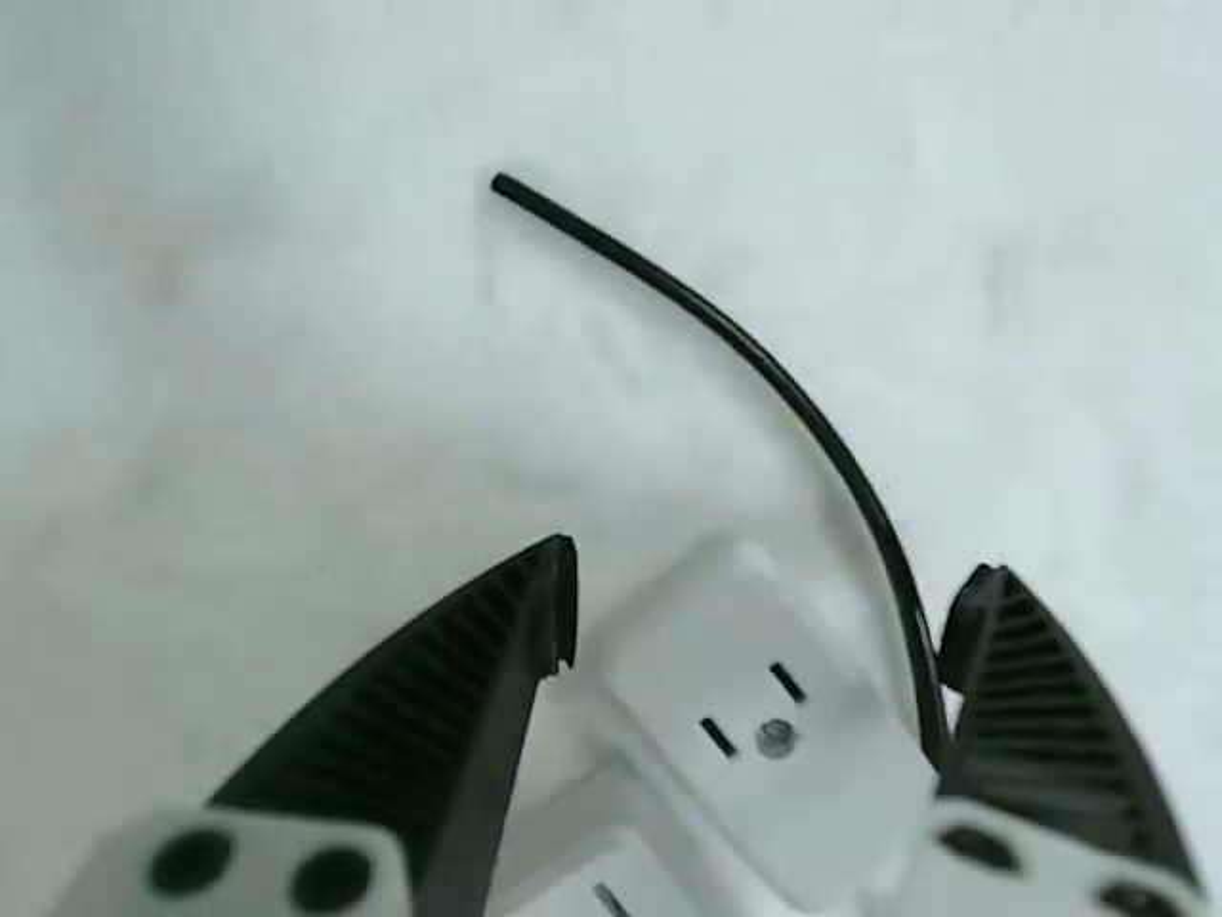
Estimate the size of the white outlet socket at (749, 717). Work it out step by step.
Physical size ≈ 5.4 cm
Opposite edges: (643, 591), (877, 870)
Size in pixels = √((877 - 643)² + (870 - 591)²) = 364 px
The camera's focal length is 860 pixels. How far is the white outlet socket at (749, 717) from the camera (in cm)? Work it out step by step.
Depth = focal length × physical size / size in pixels = 860 × 5.4 / 364 = 12.8 cm
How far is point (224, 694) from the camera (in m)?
0.14
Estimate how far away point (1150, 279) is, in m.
0.13
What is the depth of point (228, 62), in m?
0.14
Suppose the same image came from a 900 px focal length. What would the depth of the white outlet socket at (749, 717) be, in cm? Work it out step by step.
Depth = focal length × physical size / size in pixels = 900 × 5.4 / 364 = 13.4 cm
